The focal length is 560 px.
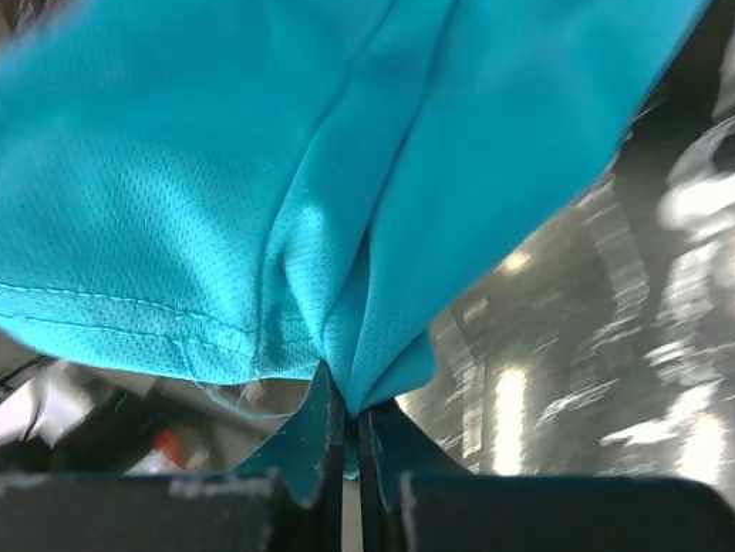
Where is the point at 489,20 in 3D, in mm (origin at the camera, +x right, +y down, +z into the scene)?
(35, -74, 165)

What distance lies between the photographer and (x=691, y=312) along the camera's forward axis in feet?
0.62

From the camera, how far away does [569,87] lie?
0.16 metres

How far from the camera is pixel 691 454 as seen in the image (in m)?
0.21

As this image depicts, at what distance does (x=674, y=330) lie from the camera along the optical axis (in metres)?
0.20

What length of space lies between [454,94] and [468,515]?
0.469 ft

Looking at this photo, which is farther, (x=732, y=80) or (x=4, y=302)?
(x=732, y=80)

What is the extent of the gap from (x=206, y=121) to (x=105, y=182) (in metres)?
0.03

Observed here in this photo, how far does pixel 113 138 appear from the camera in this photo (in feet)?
0.46

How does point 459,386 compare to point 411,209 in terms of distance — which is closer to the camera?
point 411,209

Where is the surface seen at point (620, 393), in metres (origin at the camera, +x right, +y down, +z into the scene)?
(0.101, 0.047, 0.219)

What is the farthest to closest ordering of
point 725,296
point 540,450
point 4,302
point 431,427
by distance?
point 431,427 → point 540,450 → point 725,296 → point 4,302

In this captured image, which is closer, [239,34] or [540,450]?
[239,34]

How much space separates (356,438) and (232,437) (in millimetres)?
357

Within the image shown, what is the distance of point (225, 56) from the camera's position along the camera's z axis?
15.8cm

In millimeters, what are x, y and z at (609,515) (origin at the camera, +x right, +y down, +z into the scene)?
(14, 14, 32)

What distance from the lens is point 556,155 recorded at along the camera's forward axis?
153mm

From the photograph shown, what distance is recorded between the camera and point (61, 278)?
0.420 ft

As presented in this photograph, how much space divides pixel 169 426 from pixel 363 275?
0.41 m

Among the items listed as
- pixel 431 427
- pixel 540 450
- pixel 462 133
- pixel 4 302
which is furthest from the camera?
pixel 431 427

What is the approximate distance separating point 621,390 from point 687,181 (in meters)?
0.09

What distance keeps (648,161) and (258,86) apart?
121 mm

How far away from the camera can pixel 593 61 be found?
158 millimetres
